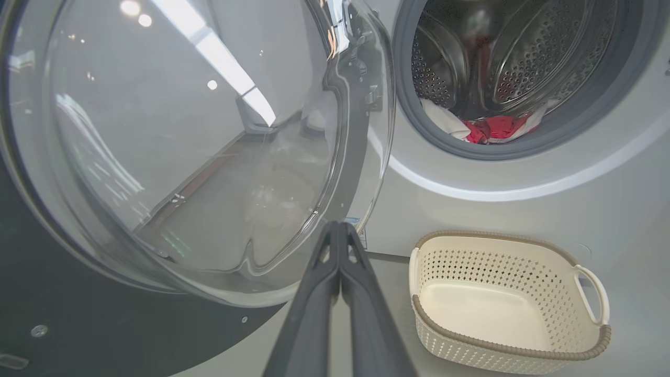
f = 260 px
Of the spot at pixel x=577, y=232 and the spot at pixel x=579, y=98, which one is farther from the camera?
the spot at pixel x=577, y=232
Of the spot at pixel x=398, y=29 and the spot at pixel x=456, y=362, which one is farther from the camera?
the spot at pixel x=456, y=362
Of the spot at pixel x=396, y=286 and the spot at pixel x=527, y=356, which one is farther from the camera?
the spot at pixel x=396, y=286
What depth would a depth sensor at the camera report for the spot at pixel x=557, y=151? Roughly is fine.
380 mm
